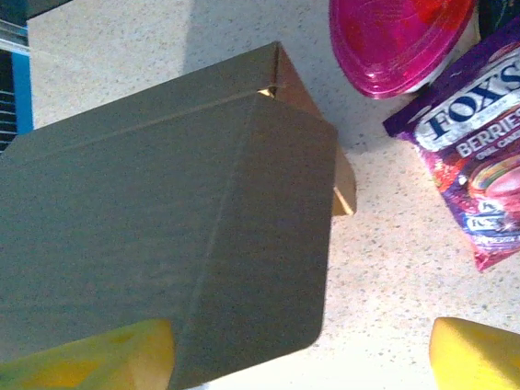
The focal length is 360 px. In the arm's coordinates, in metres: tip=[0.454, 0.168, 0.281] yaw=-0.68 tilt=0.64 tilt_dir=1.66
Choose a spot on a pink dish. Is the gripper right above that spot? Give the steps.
Pink dish: pixel (400, 29)
Where the gripper would land: (435, 235)
Offset right in the picture ≈ -0.005 m
Offset up in the picture ≈ 0.143 m
Picture right, in the arm's axes = (cos(yaw), sin(yaw)) = (cos(-0.68), sin(-0.68)) = (0.778, -0.629)
Picture up, in the arm's axes = (-sin(yaw), cos(yaw)) = (0.629, 0.778)
Move = offset right × picture right + offset up × picture up = -0.005 × (0.778, -0.629) + 0.143 × (0.629, 0.778) = (0.086, 0.114) m
Goal = tip + move = (0.454, 0.168) + (0.086, 0.114) = (0.540, 0.282) m
Length of the move = √(0.086² + 0.114²) = 0.143 m
Lined up (within 0.02 m)? 0.143 ≥ 0.02, so no
